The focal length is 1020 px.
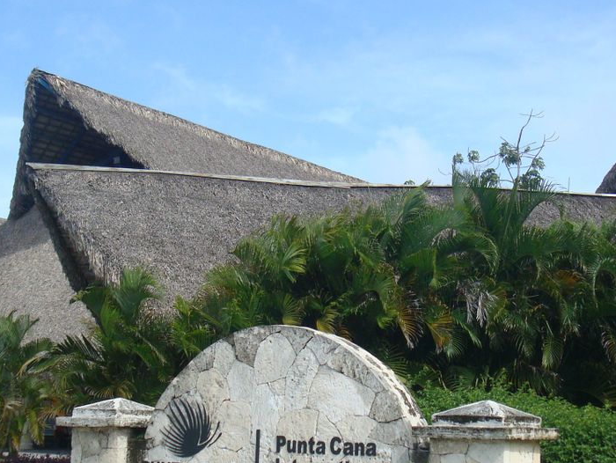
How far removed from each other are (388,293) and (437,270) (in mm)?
701

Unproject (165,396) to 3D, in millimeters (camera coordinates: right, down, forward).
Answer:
(-1364, 1574, 9686)

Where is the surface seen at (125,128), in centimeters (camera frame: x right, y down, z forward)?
(-454, -254, 2566)

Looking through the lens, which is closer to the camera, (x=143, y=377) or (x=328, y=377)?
(x=328, y=377)

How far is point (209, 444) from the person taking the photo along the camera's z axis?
366 inches

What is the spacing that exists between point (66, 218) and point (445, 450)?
9840 mm

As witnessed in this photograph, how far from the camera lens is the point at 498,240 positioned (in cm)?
1175

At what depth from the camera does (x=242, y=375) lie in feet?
30.3

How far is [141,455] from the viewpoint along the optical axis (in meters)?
9.75

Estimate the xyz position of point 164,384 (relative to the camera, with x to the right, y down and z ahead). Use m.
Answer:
(-1.84, 1.96, 13.03)

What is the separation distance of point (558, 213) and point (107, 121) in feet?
45.1

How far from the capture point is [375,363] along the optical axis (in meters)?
8.69

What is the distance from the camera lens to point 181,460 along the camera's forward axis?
9414 mm

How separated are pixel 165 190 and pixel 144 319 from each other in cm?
358

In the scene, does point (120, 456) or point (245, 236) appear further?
point (245, 236)

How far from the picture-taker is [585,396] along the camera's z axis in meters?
11.3

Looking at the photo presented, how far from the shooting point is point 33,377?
22.1 metres

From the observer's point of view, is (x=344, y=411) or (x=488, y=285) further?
(x=488, y=285)

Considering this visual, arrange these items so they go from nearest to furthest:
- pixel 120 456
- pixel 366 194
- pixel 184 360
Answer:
pixel 120 456 → pixel 184 360 → pixel 366 194

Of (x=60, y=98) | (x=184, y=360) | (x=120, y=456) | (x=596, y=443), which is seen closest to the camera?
(x=596, y=443)

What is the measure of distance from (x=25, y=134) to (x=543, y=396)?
1860 cm

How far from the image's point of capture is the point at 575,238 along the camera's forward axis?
1151 cm

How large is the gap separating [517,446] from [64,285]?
855 inches
